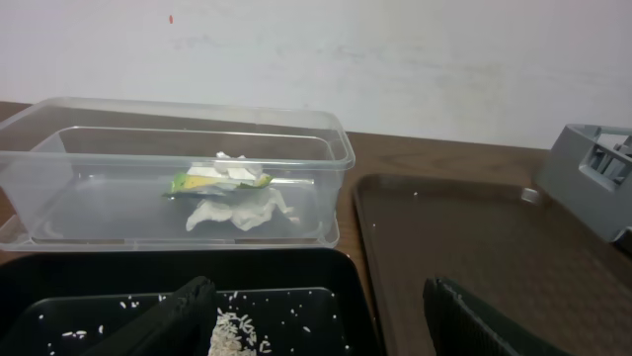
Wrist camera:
<question>Does the end effector need a leftward or rightward shift to align with the black tray seen at (69, 287)?</question>
<answer>Left.</answer>
<question>How far back from the lens is the black tray seen at (69, 287)?</question>
<answer>25.6 centimetres.</answer>
